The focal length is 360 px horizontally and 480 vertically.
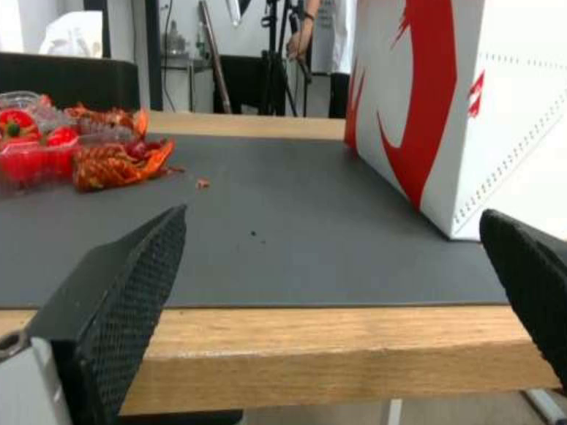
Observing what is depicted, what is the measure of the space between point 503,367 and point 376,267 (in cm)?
7.0

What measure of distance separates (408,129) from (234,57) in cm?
279.3

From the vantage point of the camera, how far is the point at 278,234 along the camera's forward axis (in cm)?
23.4

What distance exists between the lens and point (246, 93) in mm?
2936

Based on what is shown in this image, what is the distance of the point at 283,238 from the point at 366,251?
0.172 ft

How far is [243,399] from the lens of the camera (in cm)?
14.4

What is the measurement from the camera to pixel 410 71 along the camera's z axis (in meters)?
0.28

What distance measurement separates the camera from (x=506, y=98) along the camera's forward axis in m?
0.20

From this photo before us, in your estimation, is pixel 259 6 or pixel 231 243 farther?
pixel 259 6

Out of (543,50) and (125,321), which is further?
(543,50)

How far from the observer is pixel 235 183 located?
1.104 ft

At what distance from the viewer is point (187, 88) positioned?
2.09 meters

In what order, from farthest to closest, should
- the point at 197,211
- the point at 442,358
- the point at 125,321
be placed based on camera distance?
the point at 197,211 → the point at 442,358 → the point at 125,321

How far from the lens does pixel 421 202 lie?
0.26 m

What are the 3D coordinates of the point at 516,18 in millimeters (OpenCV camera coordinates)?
(131, -82, 192)

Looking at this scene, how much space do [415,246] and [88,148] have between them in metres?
0.28

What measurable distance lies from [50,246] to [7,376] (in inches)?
6.99

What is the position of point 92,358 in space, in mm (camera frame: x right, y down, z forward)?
(-38, 22, 75)

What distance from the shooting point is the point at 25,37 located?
2.460 feet

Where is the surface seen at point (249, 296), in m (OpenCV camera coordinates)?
(-0.016, 0.030, 0.170)

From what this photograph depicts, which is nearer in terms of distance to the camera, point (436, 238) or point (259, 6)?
point (436, 238)

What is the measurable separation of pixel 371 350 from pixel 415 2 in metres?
0.21

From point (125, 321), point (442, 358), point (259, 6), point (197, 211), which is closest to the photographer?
point (125, 321)
